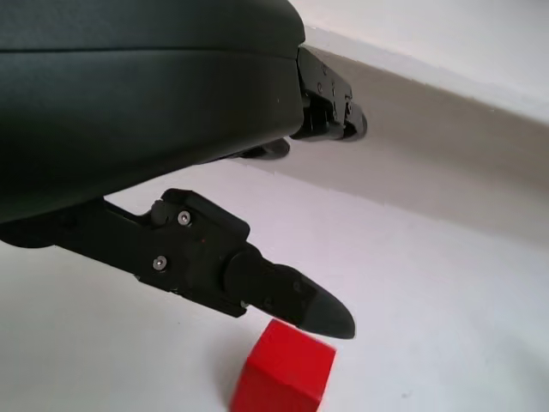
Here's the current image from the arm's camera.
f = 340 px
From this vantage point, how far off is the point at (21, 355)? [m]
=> ~0.189 m
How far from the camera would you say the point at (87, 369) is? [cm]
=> ~19.1 cm
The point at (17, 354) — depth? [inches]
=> ~7.4 in
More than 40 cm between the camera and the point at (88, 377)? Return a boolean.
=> false
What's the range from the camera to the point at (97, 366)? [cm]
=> ~19.3 cm
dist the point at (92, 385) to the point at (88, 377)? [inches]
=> ~0.2 in
